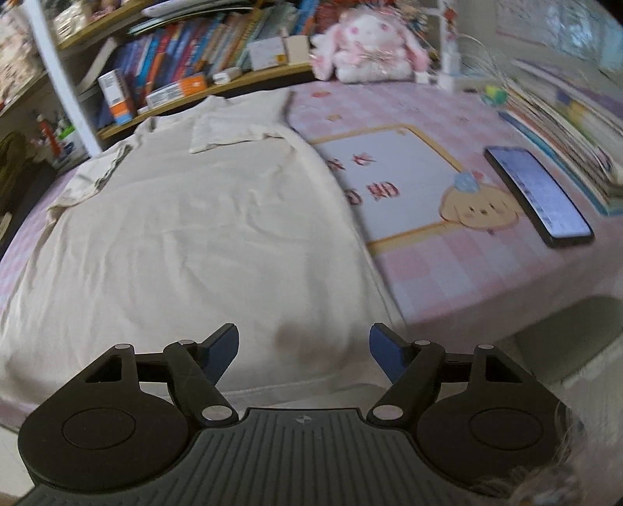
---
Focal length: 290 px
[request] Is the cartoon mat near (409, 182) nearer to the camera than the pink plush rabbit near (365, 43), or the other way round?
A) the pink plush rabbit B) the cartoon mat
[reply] B
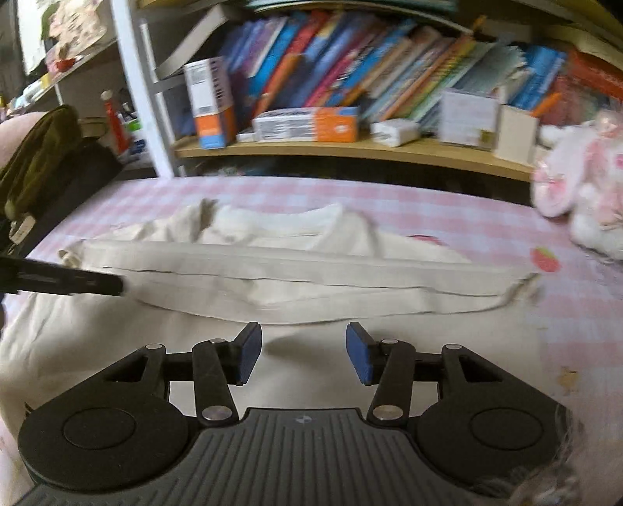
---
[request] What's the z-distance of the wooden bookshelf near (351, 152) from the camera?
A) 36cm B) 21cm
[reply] A
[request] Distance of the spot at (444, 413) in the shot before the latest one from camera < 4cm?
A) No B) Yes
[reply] A
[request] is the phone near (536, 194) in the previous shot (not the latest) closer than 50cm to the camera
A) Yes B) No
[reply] A
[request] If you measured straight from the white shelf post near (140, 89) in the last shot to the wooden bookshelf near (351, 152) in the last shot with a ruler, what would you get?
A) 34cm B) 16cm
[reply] A
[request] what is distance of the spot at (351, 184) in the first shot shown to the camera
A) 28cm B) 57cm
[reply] A
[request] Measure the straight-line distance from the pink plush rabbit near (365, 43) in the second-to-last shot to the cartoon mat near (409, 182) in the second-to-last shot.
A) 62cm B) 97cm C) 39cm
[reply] C
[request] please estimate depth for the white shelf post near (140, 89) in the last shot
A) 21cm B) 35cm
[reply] B
